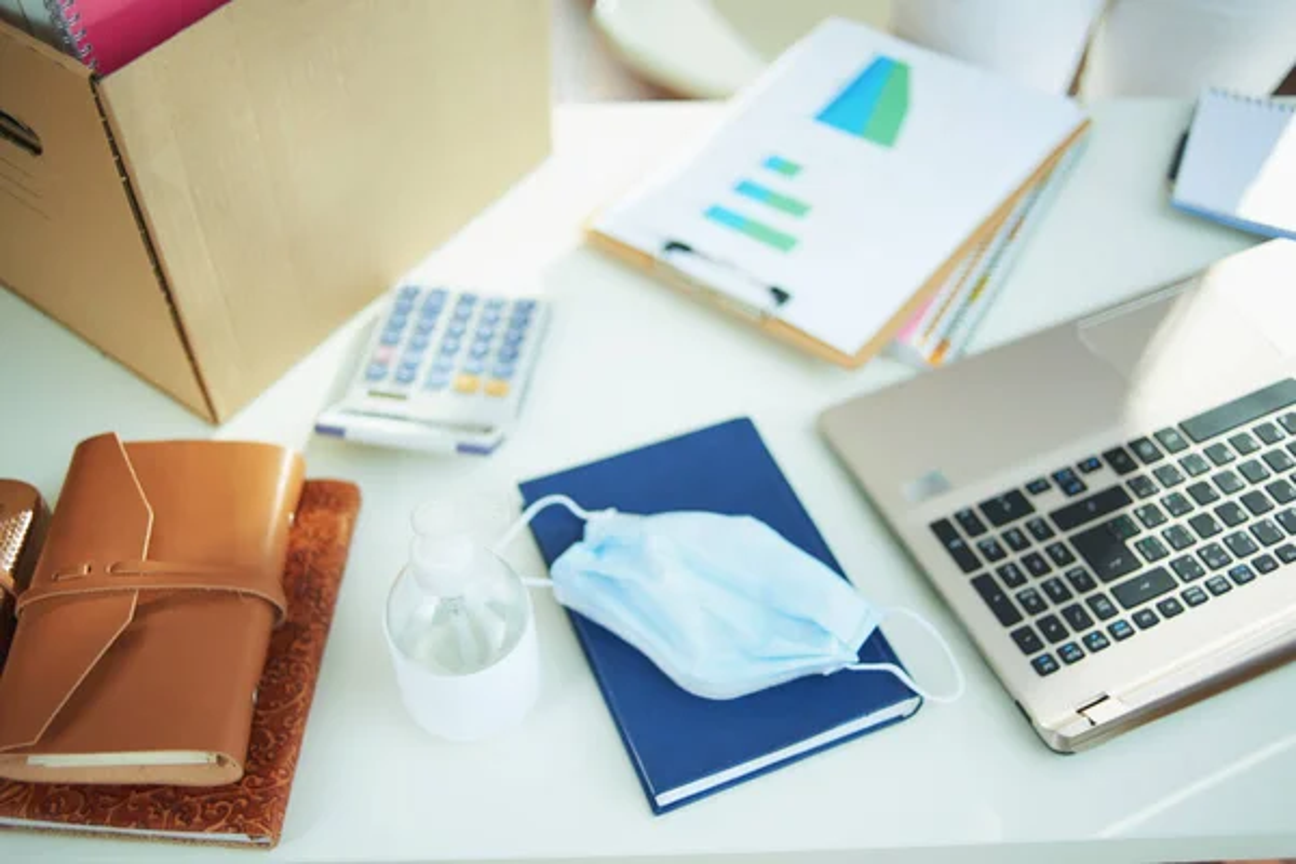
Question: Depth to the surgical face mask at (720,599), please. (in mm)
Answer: 1024 mm

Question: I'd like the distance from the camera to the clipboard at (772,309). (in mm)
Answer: 1180 mm

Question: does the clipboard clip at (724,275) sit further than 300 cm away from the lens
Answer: nope

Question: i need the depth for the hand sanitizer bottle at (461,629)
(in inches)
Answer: 38.3 in

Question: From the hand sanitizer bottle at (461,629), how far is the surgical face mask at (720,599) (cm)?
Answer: 15.0 cm

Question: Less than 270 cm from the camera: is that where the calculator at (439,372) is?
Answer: yep

